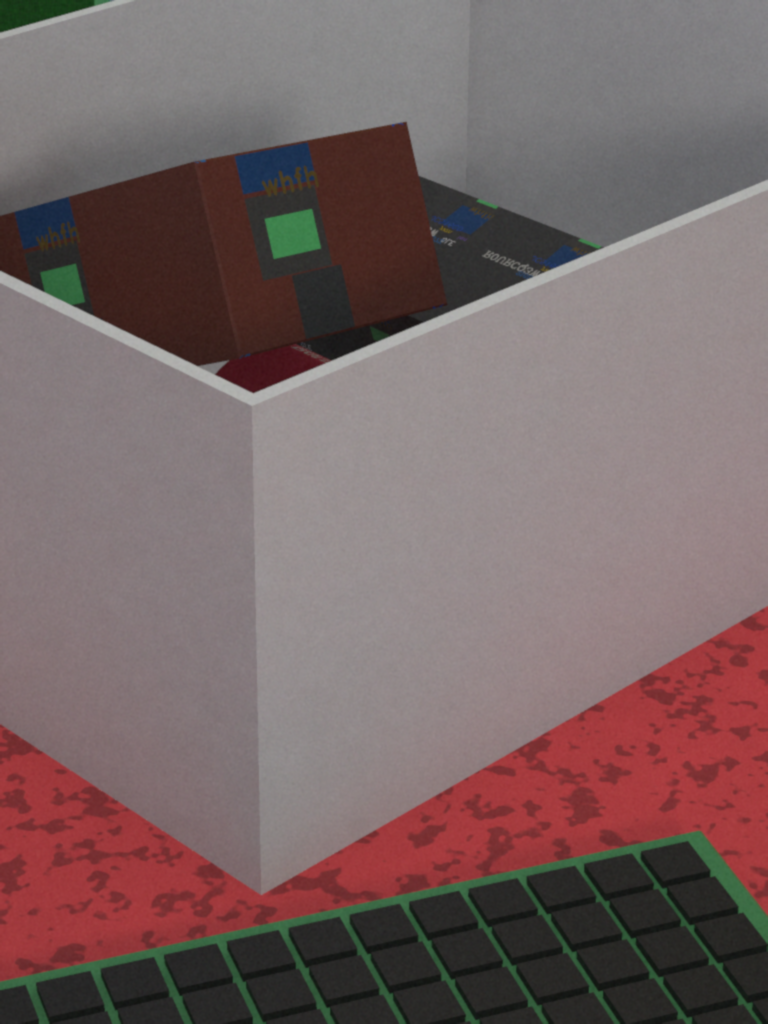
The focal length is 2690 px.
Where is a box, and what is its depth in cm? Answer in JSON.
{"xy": [241, 247], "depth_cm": 88.2}
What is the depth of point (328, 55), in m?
1.146
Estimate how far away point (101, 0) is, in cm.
123.4
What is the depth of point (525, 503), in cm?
85.9
